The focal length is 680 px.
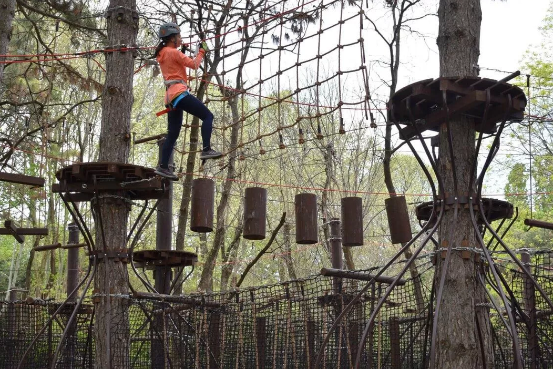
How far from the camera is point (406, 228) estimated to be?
8325mm

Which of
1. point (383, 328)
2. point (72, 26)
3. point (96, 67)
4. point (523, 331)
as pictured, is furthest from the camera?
point (96, 67)

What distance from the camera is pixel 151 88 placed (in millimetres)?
23408

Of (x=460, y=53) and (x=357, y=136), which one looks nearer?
(x=460, y=53)

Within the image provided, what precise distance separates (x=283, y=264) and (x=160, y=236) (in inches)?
503

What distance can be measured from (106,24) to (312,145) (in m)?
11.4

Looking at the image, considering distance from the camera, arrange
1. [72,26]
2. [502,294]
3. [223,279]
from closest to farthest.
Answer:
[502,294], [72,26], [223,279]

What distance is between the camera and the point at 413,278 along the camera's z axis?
5.92m

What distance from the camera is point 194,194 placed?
8.37 metres

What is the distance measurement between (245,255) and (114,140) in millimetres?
16570

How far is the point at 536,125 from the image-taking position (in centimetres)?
2324

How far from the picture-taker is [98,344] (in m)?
6.57

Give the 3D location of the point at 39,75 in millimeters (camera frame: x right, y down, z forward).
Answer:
(-5936, -2721, 16886)

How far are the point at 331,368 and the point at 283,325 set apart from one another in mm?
1079

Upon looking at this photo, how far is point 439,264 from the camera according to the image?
4.70m

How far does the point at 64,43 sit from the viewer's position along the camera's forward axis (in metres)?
21.7

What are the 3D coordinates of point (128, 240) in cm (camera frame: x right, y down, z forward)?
(-159, 60, 722)

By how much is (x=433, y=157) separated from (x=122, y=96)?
13.0 ft

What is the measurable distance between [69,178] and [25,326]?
8.88 ft

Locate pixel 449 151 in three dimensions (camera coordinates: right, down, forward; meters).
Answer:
(1.18, -0.22, 4.62)

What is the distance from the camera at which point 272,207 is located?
22.7m

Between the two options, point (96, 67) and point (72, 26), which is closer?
point (72, 26)
